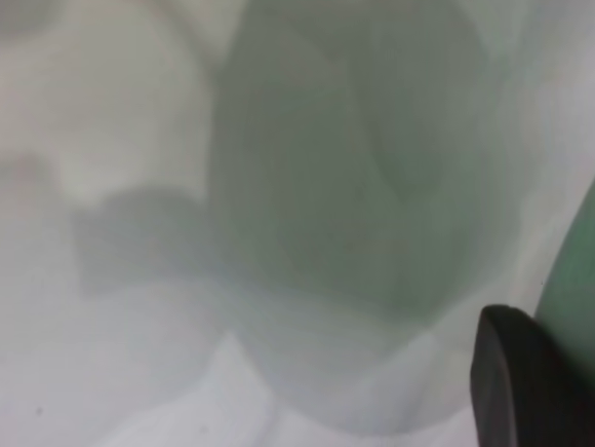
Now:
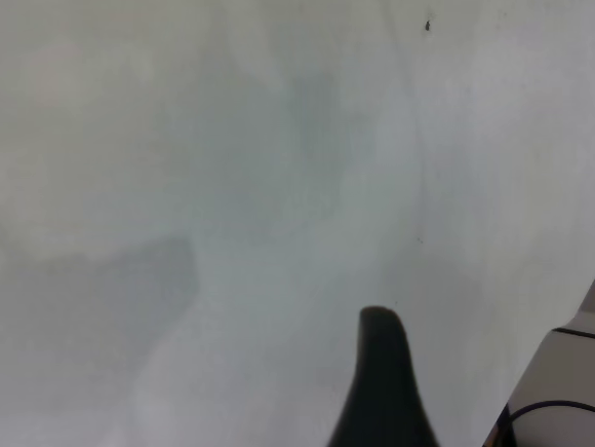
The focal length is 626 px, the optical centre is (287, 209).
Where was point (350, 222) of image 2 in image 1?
[513, 192]
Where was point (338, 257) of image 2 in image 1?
[493, 227]
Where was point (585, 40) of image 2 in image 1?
out of view
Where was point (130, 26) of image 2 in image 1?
out of view
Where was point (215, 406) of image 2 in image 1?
[350, 355]
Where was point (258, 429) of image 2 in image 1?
[385, 386]
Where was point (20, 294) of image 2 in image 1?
[193, 209]
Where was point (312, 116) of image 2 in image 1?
[495, 70]
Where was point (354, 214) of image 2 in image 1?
[518, 183]
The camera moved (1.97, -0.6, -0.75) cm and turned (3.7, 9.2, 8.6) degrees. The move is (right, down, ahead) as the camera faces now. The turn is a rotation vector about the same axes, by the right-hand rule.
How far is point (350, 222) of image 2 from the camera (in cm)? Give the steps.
Same point in image 1: (513, 192)
Lens distortion: small
With the camera's turn undone = (513, 192) rotated by (-3.7, -9.2, -8.6) degrees = (403, 207)
Shift in x = 403 - 350 = 53 px
Pixels from centre = 403 - 287 = 116 px
Depth = (focal length * move right - pixels from centre * move ahead) / shift = (626 * 1.97 - 116 * (-0.75)) / 53 = (1233.22 - (-87)) / 53 = 1320.22 / 53 = 24.9 cm
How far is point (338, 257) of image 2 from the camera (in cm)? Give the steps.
Same point in image 1: (493, 227)
Lens distortion: small
With the camera's turn undone = (493, 227) rotated by (-3.7, -9.2, -8.6) degrees = (390, 243)
Shift in x = 390 - 338 = 52 px
Pixels from centre = 390 - 287 = 103 px
Depth = (focal length * move right - pixels from centre * move ahead) / shift = (626 * 1.97 - 103 * (-0.75)) / 52 = (1233.22 - (-77.25)) / 52 = 1310.47 / 52 = 25.2 cm
